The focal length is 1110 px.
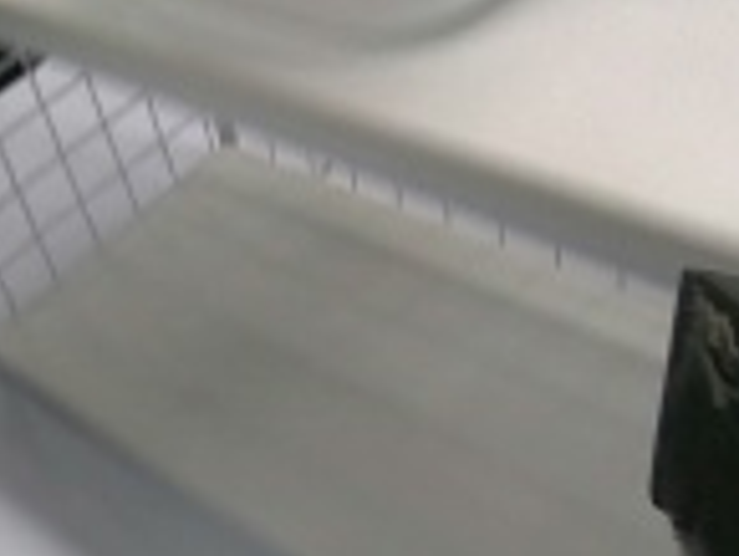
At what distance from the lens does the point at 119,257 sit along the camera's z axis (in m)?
0.472

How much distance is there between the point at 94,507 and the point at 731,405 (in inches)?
13.29

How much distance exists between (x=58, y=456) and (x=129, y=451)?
0.098 feet

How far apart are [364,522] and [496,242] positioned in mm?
133

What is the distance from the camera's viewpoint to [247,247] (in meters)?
0.464

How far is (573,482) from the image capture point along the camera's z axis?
0.358m

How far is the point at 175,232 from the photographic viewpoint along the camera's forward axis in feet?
1.571

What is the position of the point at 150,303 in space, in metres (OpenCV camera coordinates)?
(-0.091, 0.010, 0.448)

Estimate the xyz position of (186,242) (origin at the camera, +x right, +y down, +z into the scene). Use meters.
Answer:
(-0.080, -0.015, 0.472)

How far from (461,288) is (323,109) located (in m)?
0.203

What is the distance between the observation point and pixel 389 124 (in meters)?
0.224

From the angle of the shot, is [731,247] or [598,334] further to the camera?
[598,334]

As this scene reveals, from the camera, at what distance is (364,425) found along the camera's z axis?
387 millimetres

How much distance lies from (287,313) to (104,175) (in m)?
0.144

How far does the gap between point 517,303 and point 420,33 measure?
0.190 meters

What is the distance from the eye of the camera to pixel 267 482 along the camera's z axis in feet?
1.238

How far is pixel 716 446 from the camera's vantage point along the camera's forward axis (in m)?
0.095

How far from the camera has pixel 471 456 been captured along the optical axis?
1.219 ft

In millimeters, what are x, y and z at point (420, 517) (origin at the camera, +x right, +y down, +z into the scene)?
(15, 76, 358)

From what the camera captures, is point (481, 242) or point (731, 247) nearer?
point (731, 247)
